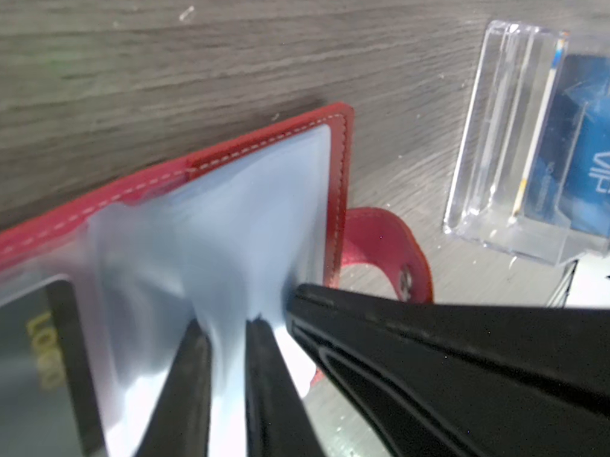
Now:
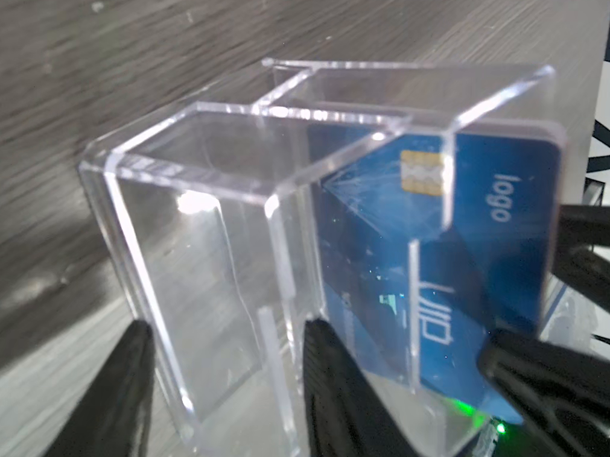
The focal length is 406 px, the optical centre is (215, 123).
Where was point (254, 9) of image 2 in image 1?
out of view
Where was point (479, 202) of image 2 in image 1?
out of view
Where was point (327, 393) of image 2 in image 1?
on the gripper
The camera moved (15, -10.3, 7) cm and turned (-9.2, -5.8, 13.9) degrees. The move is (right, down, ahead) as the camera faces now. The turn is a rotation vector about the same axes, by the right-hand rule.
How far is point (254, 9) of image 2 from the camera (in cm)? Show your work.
Match in image 1: out of view, so can't triangulate
Depth by eye ≈ 10.9 cm
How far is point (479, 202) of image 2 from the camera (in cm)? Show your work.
Match in image 1: out of view, so can't triangulate
Depth by eye ≈ 8.4 cm
